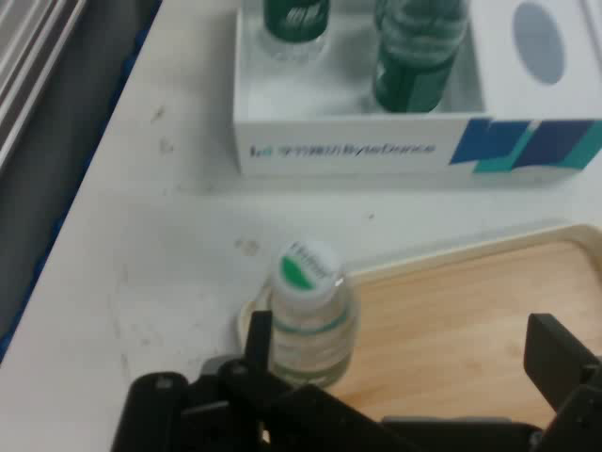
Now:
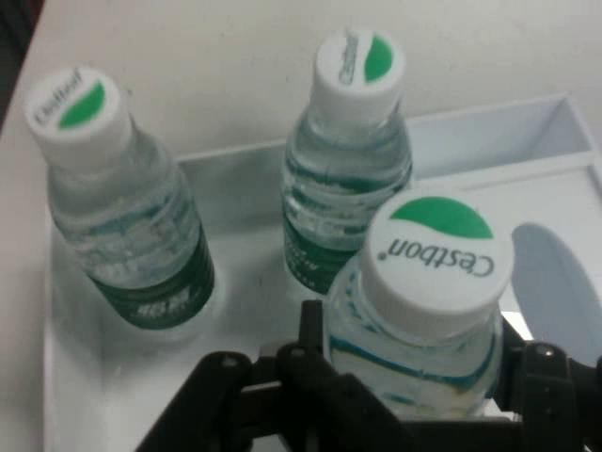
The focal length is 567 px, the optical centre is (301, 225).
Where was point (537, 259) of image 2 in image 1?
[531, 19]
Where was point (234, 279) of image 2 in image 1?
[335, 40]
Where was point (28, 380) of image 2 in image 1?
[201, 76]
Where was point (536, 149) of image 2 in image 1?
out of view
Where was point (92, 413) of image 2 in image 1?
[246, 86]
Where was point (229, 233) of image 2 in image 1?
[334, 14]
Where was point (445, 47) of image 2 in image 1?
out of view
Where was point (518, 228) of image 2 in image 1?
[524, 2]
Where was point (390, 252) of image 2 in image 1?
out of view
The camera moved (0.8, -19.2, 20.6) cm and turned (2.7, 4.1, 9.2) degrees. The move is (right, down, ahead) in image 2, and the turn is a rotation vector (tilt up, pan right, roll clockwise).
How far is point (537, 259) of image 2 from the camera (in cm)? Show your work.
Same point in image 1: (531, 19)
Lens distortion: small
Corrected for the turn = (531, 19) rotated by (-2.7, -4.1, -9.2) degrees = (450, 24)
Shift in y = 24 - 259 = -235 px
Pixels from centre = 24 - 225 = -201 px
Depth = (focal length * move down - pixels from centre * move ahead) / shift = (567 * (-19.2) - (-201) * 20.6) / (-235) = (-10886.4 - (-4140.6)) / (-235) = -6745.8 / (-235) = 28.7 cm
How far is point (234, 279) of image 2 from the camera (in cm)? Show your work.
Same point in image 1: (335, 40)
Lens distortion: small
Corrected for the turn = (335, 40) rotated by (-2.7, -4.1, -9.2) degrees = (267, 69)
Shift in y = 69 - 279 = -210 px
Pixels from centre = 69 - 225 = -156 px
Depth = (focal length * move down - pixels from centre * move ahead) / shift = (567 * (-19.2) - (-156) * 20.6) / (-210) = (-10886.4 - (-3213.6)) / (-210) = -7672.8 / (-210) = 36.5 cm
